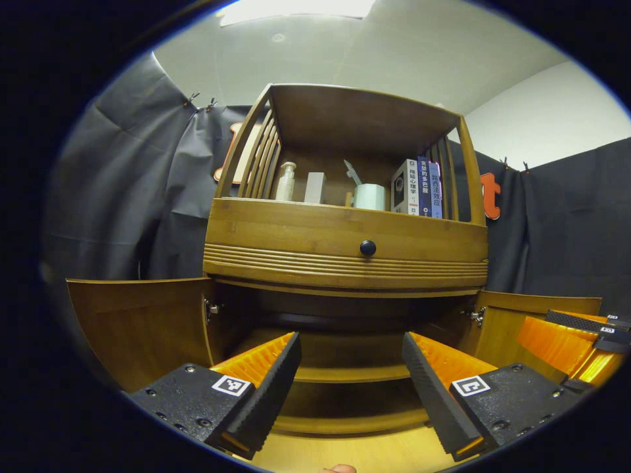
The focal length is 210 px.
the depth at the bottle at (285, 182)? Answer in inches. Digits only.
Answer: 23.9
the depth at the white cup at (370, 196)? Answer in inches. Digits only.
Answer: 20.0
the depth at pixel (465, 142)? Answer in inches. Digits only.
Answer: 15.8
the depth at the wooden shoe cabinet at (342, 247)? Answer in inches. Digits only.
Answer: 12.7
the depth at pixel (260, 257)? Answer in inches. Digits only.
Answer: 12.7
the depth at pixel (267, 196)? Answer in inches. Digits only.
Answer: 27.7
